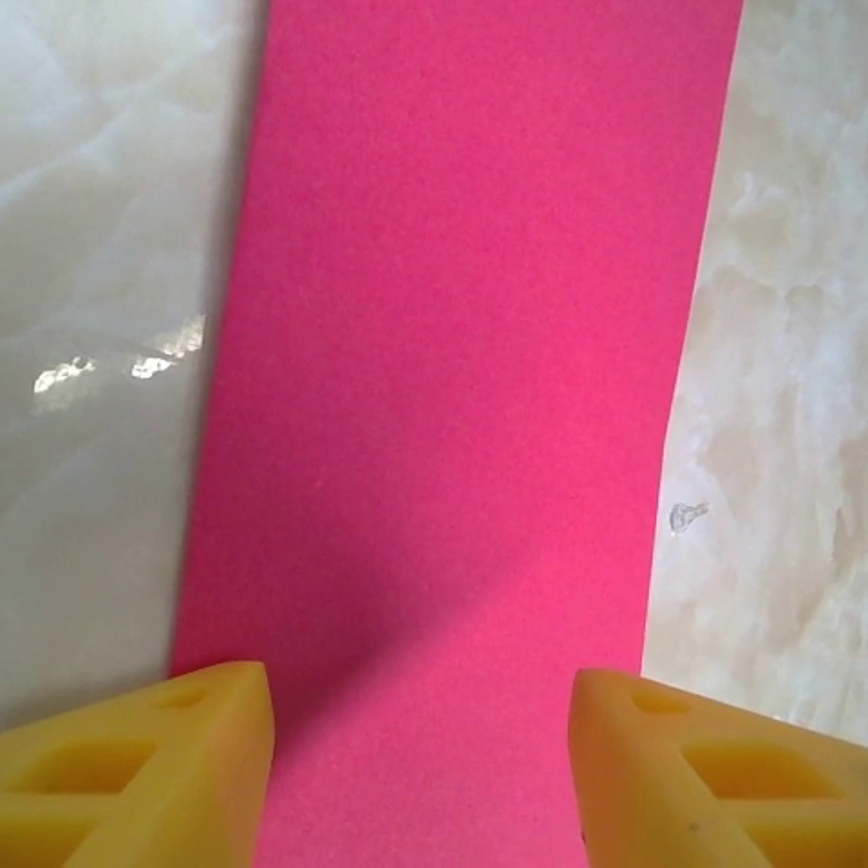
sideways + vertical offset from gripper axis to the paper at pixel column 462, row 362
(a) right 0.006 metres; up 0.034 metres (b) right 0.006 metres; down 0.034 metres
(a) right 0.006 metres; up 0.034 metres
how far ahead along the gripper direction is the paper at pixel column 462, row 362
(a) 0.114 metres (b) 0.052 metres (c) 0.035 metres (d) 0.077 metres
(c) 0.035 metres
